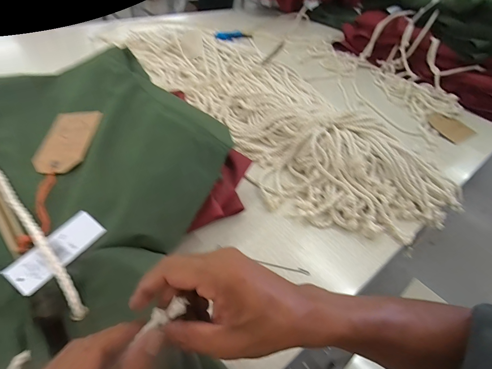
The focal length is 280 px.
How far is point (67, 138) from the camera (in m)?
0.349
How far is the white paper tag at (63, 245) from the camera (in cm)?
27.1
